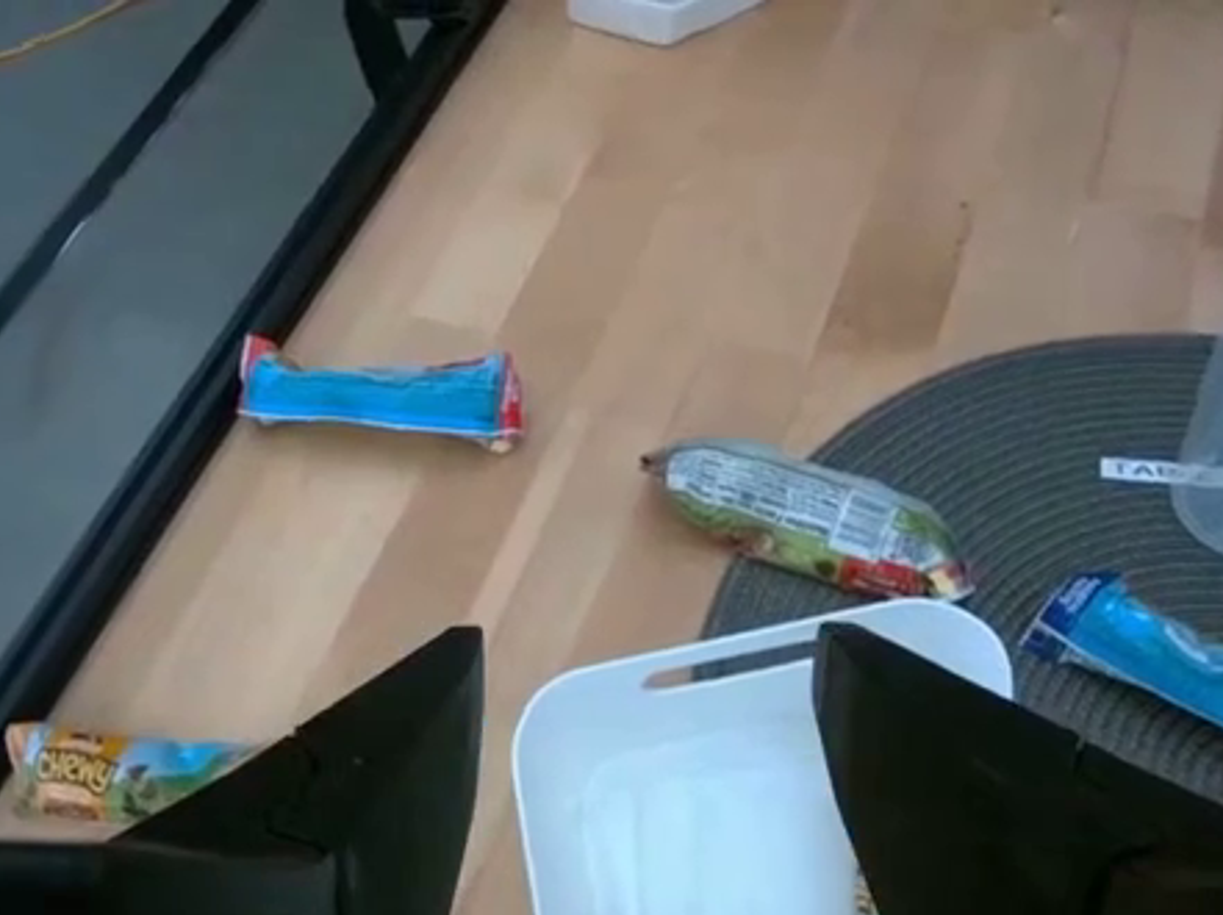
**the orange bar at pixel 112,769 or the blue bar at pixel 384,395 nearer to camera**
The nearer one is the orange bar.

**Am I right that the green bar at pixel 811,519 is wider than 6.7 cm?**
no

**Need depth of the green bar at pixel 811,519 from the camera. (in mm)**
Roughly 340 mm.

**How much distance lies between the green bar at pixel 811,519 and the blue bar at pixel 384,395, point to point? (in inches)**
Around 7 in, point to point.

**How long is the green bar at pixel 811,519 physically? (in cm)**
It's 12 cm long.

